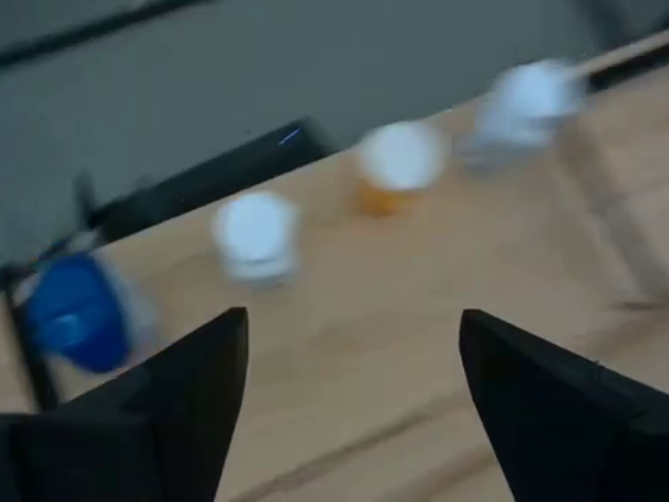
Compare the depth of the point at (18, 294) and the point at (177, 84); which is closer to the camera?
the point at (18, 294)

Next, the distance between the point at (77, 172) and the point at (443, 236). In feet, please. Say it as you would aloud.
four feet

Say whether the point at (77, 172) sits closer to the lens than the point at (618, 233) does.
no

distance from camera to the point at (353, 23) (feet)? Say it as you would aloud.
five feet

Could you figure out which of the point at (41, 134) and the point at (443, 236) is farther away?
the point at (41, 134)

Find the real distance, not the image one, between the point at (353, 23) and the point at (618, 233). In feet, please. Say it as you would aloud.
five feet

